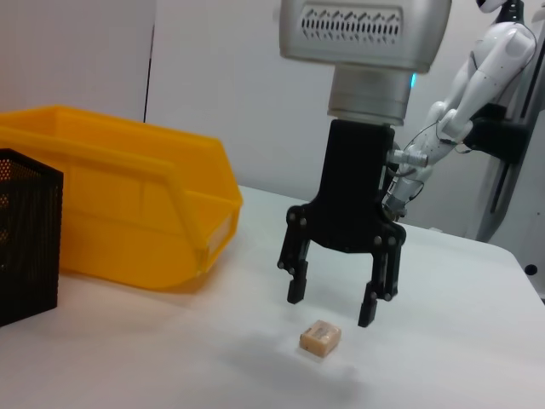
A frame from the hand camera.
**Question:** will need to grip the eraser @ (321,336), how wide is it
**Answer:** The real width of the eraser @ (321,336) is roughly 2.7 cm.

**Question:** How far back from the lens is the eraser @ (321,336)?
**Answer:** The eraser @ (321,336) is at a depth of 40.5 cm.

